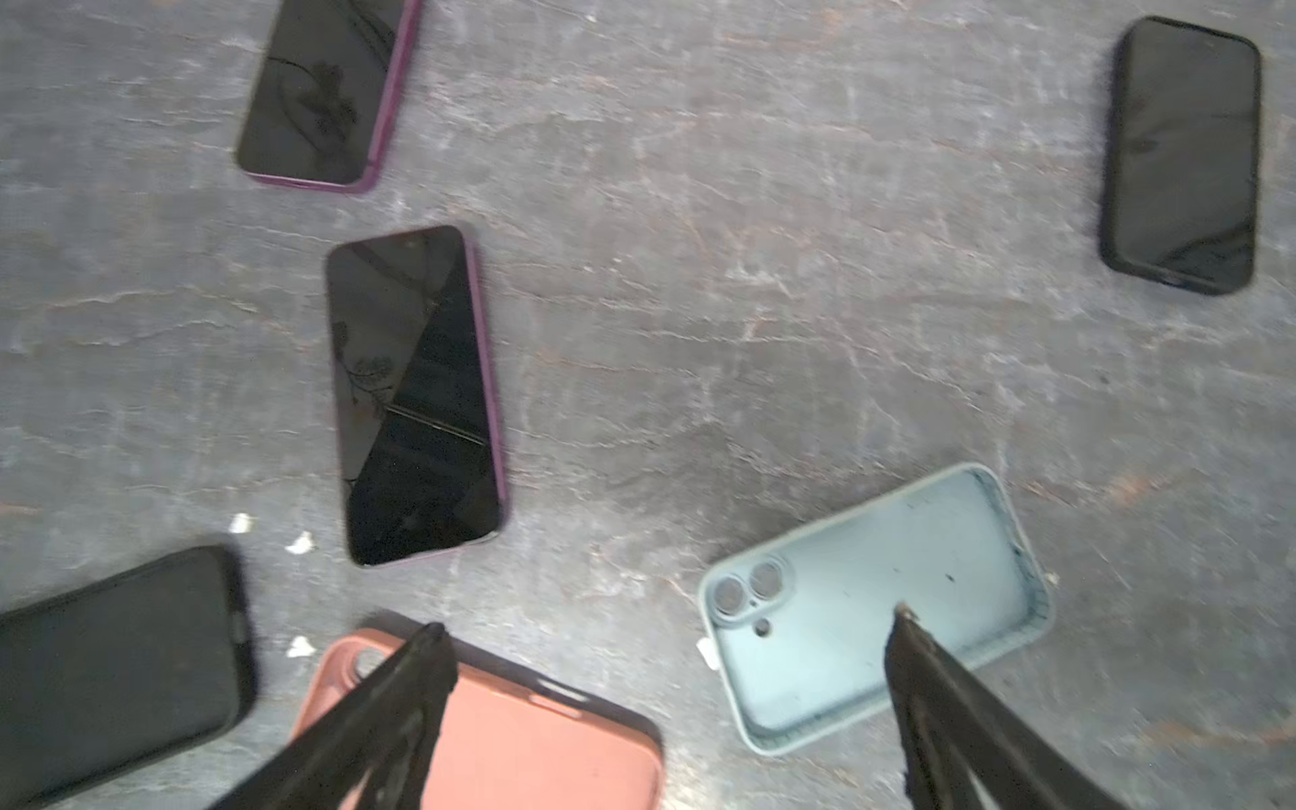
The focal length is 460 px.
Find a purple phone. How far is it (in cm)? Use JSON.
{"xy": [321, 113], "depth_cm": 24.2}
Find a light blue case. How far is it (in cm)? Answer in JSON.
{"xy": [929, 547], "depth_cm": 21.4}
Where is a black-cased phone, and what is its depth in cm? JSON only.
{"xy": [1176, 226], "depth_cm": 24.3}
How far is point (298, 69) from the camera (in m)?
0.246
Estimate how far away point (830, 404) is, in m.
0.228
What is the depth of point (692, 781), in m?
0.195
